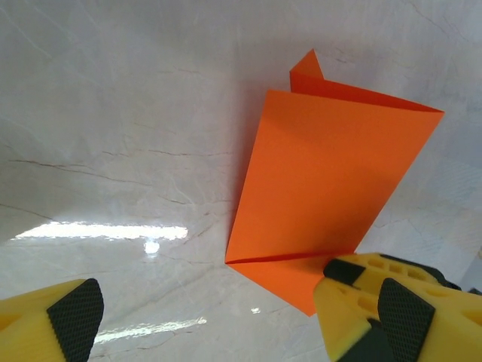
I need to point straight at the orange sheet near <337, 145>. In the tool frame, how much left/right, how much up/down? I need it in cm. It's 4.8 cm right and 2.5 cm up.
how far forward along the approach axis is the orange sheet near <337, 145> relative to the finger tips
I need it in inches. That'd be 2.7 in.
